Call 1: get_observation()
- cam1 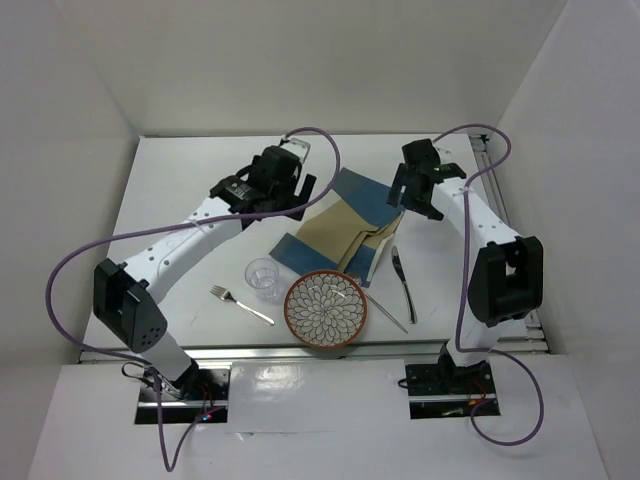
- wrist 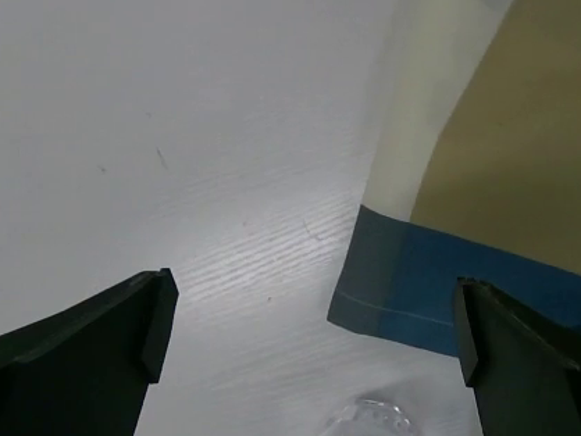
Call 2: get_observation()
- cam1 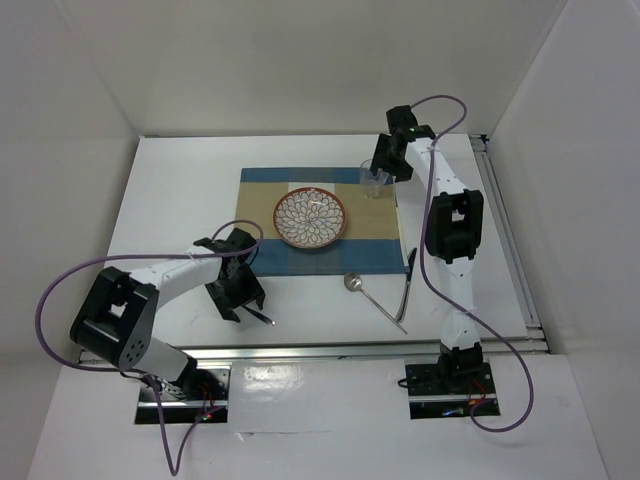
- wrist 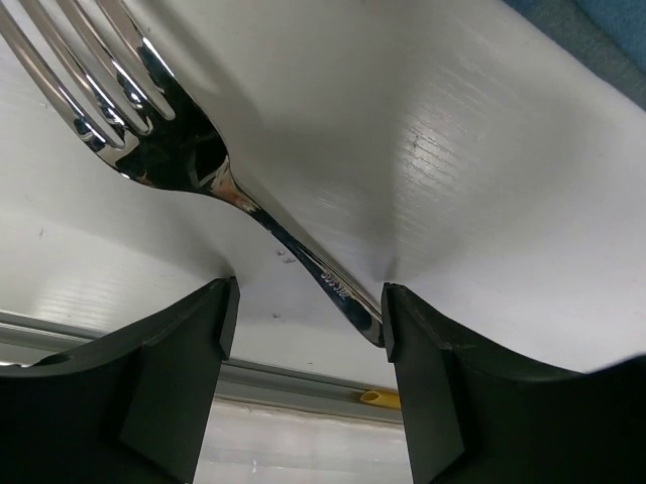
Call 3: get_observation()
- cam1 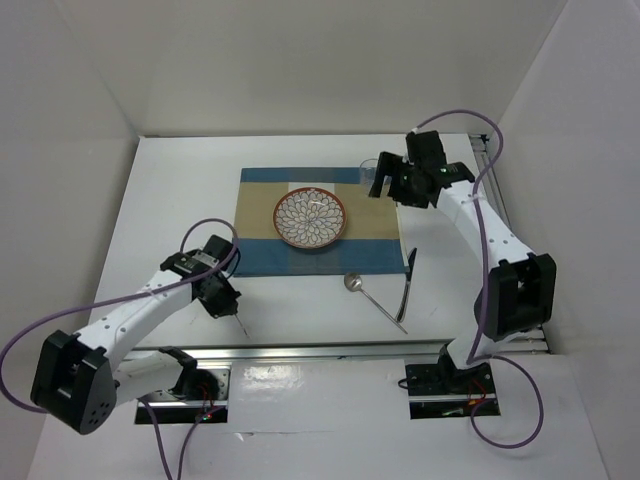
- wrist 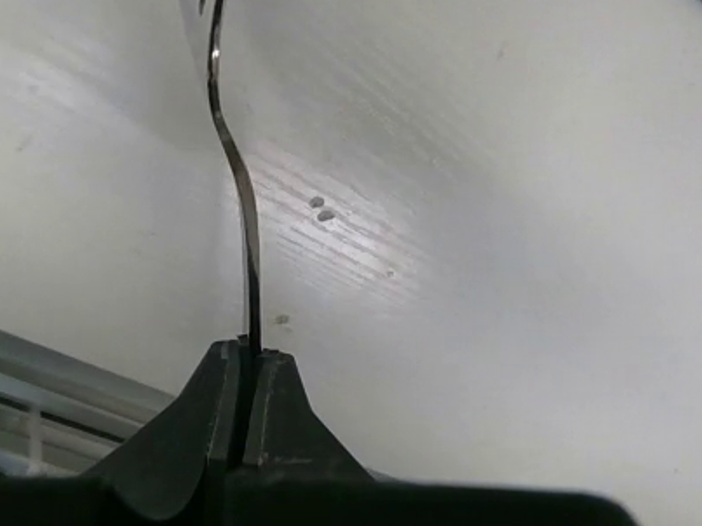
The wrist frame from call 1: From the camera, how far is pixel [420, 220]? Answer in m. About 0.315m.
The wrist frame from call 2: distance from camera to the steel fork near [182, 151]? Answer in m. The camera is 0.087m from the steel fork near [182, 151].
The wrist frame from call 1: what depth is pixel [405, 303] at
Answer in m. Depth: 0.331m.
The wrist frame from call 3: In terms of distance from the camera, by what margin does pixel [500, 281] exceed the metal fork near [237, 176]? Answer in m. Depth difference is 0.042m.
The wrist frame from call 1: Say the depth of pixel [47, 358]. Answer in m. 0.095m, roughly.
